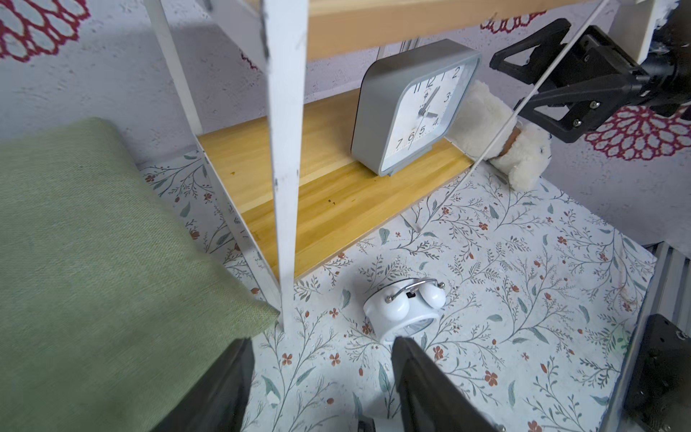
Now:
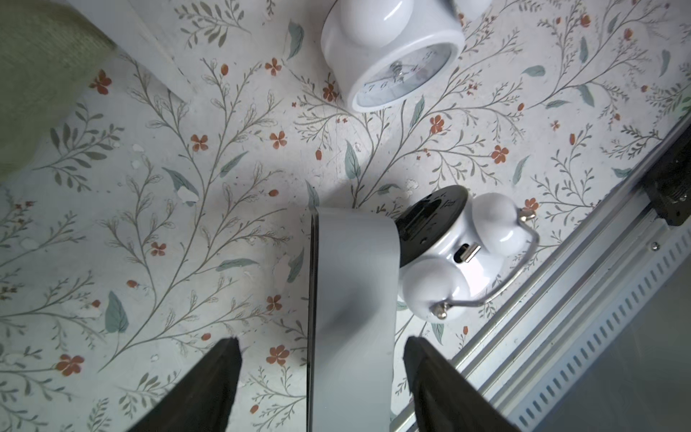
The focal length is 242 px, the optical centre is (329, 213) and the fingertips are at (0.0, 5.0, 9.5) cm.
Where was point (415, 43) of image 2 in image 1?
[414, 319]
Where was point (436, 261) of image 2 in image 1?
out of view
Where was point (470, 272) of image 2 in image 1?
out of view
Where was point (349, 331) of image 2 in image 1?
out of view
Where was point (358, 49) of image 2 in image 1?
[386, 320]
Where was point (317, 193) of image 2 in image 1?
[361, 403]
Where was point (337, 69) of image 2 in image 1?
[372, 321]
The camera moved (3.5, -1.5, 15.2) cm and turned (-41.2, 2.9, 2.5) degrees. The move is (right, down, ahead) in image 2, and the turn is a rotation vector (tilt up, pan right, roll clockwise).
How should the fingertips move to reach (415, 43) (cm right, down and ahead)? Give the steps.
In image 1: (414, 319)
Lens distortion: small, but non-square pixels can throw off triangulation
Depth ~ 12.4 cm
Right of the camera ~ 4.5 cm
Down from the camera ~ -8.2 cm
From the fingertips = (right, down, depth) - fingertips = (4.5, -8.2, 12.4) - (0.0, 5.0, 9.5) = (4.5, -13.2, 2.9) cm
Between the fingers? no
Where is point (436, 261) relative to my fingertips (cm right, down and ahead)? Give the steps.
In image 1: out of view, so can't triangulate
Depth ~ 13.5 cm
Right of the camera ~ 6.0 cm
Down from the camera ~ 2.5 cm
From the fingertips = (right, down, depth) - fingertips = (6.0, 2.5, 13.5) - (0.0, 5.0, 9.5) = (6.0, -2.5, 4.0) cm
Between the fingers? no
